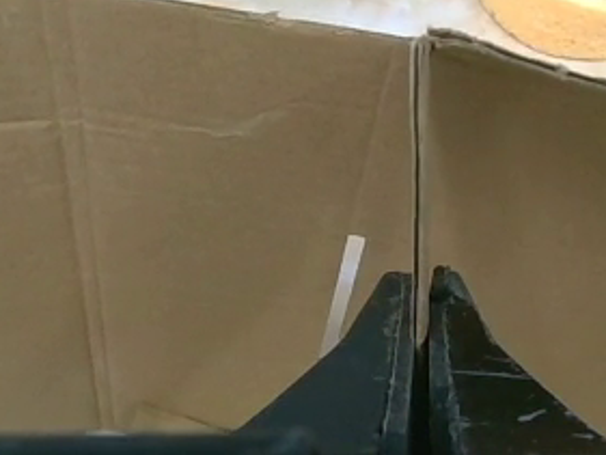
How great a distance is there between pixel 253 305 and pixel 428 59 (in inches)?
3.52

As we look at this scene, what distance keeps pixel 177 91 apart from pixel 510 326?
0.312ft

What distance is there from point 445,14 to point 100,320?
0.243 metres

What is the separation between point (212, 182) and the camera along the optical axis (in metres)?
0.201

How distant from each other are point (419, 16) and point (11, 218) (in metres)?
0.247

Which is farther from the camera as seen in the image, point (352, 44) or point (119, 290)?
point (119, 290)

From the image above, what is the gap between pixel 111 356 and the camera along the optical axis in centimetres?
24.4

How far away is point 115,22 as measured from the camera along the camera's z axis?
181 millimetres

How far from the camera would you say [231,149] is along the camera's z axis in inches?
7.67

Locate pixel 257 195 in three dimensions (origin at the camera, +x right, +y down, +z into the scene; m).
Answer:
(-0.010, -0.008, 0.201)

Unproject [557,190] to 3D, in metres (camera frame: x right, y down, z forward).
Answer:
(0.056, -0.008, 0.179)

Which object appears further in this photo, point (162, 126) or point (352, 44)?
point (162, 126)

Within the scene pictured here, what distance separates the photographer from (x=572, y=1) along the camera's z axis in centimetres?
36.2

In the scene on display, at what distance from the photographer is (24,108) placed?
191 mm

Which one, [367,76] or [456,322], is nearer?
[456,322]

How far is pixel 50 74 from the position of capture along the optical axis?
7.40 inches

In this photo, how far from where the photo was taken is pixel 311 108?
0.184 metres

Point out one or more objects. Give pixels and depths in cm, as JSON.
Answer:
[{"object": "cardboard", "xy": [149, 182], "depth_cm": 20.3}]
